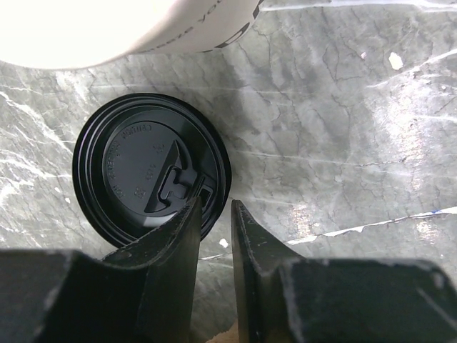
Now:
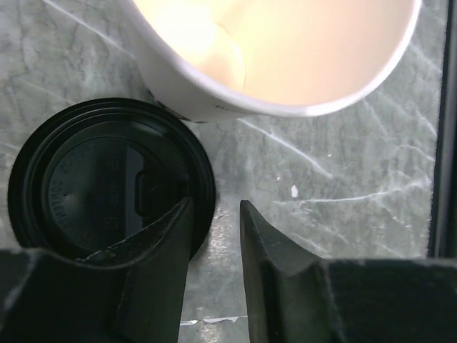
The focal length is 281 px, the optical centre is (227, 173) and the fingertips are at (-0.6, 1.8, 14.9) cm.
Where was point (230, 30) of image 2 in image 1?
out of view
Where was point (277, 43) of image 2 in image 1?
out of view
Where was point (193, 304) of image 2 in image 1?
[307, 222]
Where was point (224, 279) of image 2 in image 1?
[332, 192]
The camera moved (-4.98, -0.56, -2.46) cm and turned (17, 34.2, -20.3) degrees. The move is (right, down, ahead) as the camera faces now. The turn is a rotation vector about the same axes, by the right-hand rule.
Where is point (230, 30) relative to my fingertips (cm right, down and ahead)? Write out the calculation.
In image 1: out of view, so can't triangulate
Depth by eye ~ 16.5 cm
Right of the camera = (x - centre x) * depth / focal length = (230 - 227) * 16.5 / 281 = 0.2 cm
Down from the camera = (y - centre y) * depth / focal length = (30 - 173) * 16.5 / 281 = -8.4 cm
From the fingertips = (right, down, depth) - fingertips = (0.2, -8.4, 16.5) - (-0.6, 1.8, 14.9) = (0.8, -10.2, 1.6) cm
Between the fingers? no
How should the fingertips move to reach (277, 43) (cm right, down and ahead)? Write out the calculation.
In image 1: out of view, so can't triangulate
Depth by eye ~ 14.0 cm
Right of the camera = (x - centre x) * depth / focal length = (277 - 227) * 14.0 / 281 = 2.5 cm
Down from the camera = (y - centre y) * depth / focal length = (43 - 173) * 14.0 / 281 = -6.5 cm
From the fingertips = (right, down, depth) - fingertips = (2.5, -6.5, 14.0) - (-0.6, 1.8, 14.9) = (3.1, -8.3, -0.9) cm
Between the fingers? no
